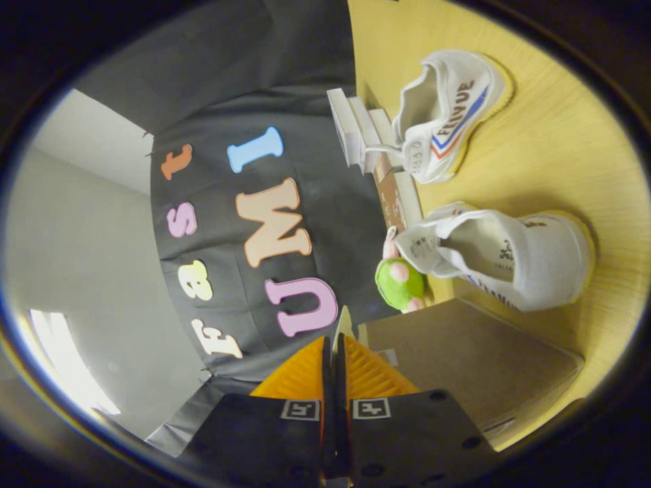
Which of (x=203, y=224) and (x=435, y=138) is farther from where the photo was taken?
(x=203, y=224)

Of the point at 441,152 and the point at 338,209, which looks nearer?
the point at 441,152

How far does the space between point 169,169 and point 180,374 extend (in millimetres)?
1670

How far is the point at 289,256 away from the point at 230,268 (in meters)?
0.313

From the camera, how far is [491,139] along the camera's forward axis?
14.5 centimetres

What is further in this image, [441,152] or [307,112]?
[307,112]

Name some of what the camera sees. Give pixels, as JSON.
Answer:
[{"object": "brown cardboard storage box lid", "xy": [473, 356]}, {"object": "yellow wooden table", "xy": [575, 135]}]

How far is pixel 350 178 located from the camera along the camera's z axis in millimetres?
879

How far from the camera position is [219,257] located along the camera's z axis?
99.4 cm

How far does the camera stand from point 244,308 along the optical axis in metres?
0.983

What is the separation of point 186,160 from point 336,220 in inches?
36.74

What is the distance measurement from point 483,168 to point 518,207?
0.214ft

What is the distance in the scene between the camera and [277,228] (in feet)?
3.111

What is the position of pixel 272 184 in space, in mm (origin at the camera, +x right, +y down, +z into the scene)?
(-234, -306, 938)

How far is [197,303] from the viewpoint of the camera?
1.035 m

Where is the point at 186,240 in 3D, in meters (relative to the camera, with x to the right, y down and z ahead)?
(-0.742, -0.027, 1.025)

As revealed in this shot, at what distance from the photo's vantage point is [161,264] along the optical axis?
1.071 meters

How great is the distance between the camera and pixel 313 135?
2.881 ft
